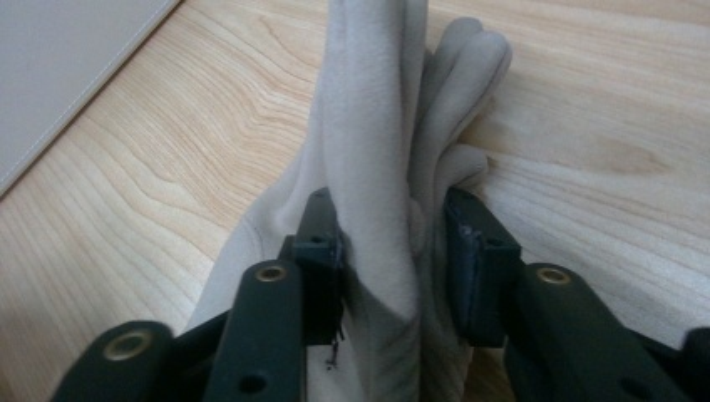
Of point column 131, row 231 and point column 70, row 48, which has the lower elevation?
Point column 131, row 231.
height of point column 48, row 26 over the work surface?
39mm.
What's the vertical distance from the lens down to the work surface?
114mm.
